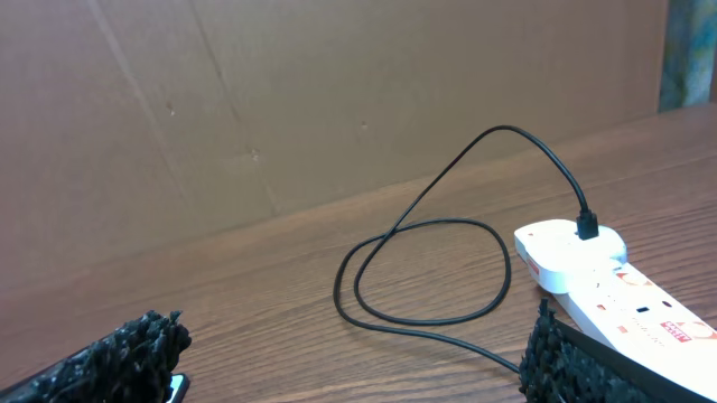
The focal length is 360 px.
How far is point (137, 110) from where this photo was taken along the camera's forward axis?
0.584 metres

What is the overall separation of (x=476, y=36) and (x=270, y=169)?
1.279 feet

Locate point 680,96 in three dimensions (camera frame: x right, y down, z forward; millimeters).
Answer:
(526, -167, 582)

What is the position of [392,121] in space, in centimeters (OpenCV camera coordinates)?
(6.1, -12.8, 59.4)

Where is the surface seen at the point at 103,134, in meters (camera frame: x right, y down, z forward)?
(-0.418, -0.108, 0.599)

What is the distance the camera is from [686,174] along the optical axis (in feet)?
1.385

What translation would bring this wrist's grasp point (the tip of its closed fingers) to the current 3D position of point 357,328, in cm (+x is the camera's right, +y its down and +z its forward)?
(0.3, 9.1, 26.0)

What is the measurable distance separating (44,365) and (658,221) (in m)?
0.726

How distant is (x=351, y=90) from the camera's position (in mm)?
574

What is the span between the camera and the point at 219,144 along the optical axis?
1.994 ft

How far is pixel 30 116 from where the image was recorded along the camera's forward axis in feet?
1.923

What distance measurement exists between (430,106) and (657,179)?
31.1 centimetres

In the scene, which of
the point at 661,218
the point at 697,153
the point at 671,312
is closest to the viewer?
the point at 671,312

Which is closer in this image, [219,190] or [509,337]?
[509,337]

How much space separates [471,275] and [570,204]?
169mm

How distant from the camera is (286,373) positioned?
330 mm

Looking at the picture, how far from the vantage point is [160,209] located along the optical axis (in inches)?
25.71

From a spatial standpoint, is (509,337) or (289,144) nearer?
(509,337)

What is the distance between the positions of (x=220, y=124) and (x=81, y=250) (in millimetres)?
382

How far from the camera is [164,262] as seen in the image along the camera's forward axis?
2.034 ft

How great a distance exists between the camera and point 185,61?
55.6 centimetres

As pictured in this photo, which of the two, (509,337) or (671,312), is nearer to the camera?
(671,312)

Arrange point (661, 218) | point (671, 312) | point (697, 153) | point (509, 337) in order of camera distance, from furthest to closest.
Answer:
point (697, 153), point (661, 218), point (509, 337), point (671, 312)

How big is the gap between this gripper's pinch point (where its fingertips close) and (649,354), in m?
0.239

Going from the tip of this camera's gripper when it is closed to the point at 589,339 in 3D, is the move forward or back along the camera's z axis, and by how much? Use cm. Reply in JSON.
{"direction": "back", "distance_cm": 1.8}

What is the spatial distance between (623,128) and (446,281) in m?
0.433

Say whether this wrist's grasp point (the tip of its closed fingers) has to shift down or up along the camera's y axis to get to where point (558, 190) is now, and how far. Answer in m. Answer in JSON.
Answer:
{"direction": "up", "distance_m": 0.047}
